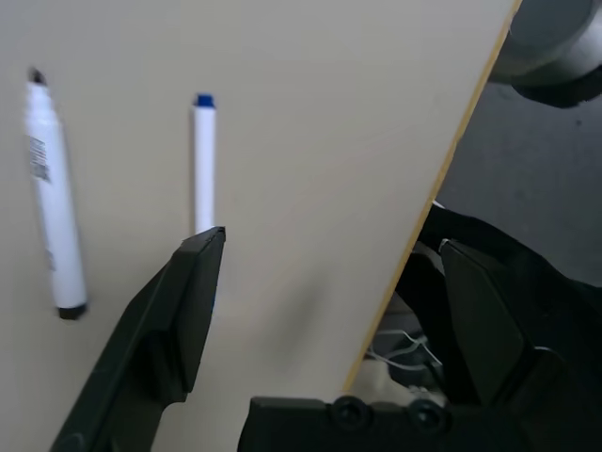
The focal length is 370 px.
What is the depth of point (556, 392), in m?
0.073
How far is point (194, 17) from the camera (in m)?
0.167
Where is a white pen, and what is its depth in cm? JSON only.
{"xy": [42, 124], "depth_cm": 17.2}
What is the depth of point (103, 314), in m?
0.216
